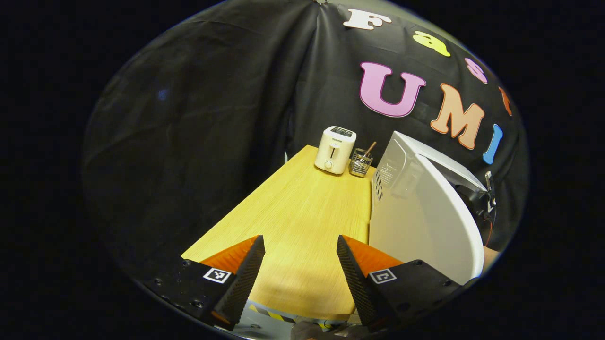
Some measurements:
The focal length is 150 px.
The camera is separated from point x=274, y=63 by 477 mm.
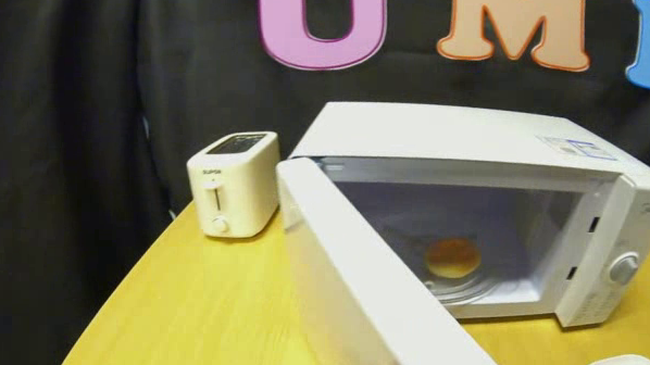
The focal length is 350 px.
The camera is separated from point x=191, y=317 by 414 mm.
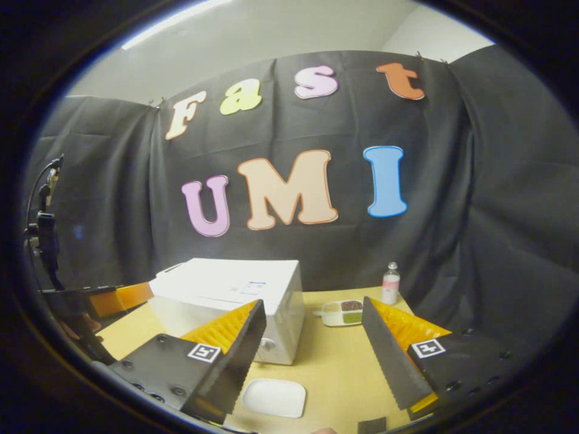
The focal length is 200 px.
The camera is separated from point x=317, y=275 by 739 mm.
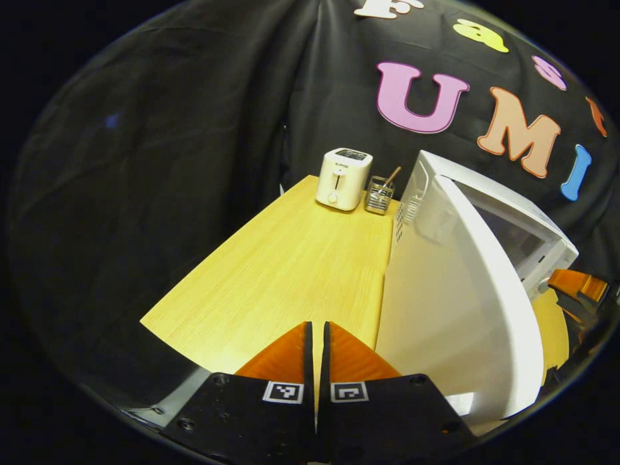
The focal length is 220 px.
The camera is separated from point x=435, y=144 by 592 mm.
